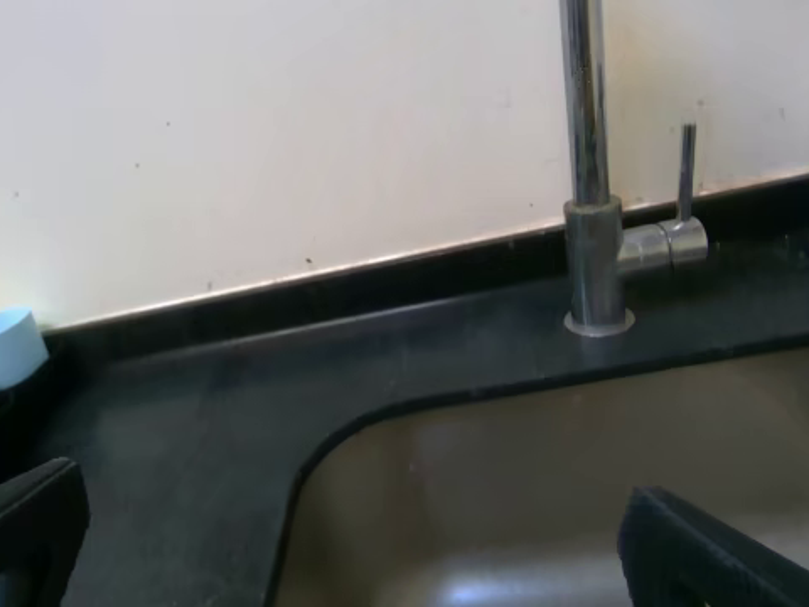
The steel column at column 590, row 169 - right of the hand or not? Yes.
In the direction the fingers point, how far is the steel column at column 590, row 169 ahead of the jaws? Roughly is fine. 0.28 m.
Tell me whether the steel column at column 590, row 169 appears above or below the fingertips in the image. Above.
